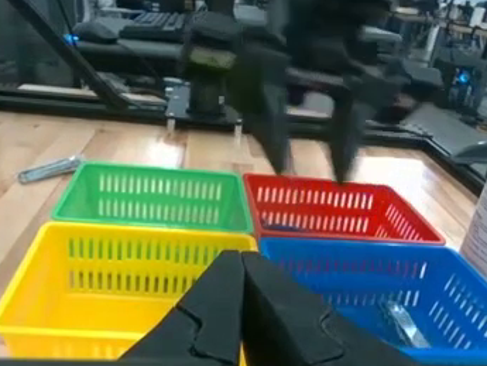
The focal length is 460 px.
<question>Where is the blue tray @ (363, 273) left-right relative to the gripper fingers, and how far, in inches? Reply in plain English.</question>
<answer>Around 4.4 inches right.</answer>
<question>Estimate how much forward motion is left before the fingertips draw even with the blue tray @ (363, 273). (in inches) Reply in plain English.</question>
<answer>Approx. 8.2 inches.</answer>
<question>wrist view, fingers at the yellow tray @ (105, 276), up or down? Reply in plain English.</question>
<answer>That's a move down.</answer>
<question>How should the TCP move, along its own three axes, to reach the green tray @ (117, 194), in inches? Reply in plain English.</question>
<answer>Move 3.7 inches left, 4.0 inches down and 12.4 inches forward.</answer>
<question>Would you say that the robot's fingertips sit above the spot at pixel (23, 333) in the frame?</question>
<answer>Yes.</answer>
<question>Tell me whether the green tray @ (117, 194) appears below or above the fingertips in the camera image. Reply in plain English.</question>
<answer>The green tray @ (117, 194) appears above the fingertips in the camera image.</answer>
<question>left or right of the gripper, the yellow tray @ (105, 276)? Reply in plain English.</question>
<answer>Left, that's it.</answer>
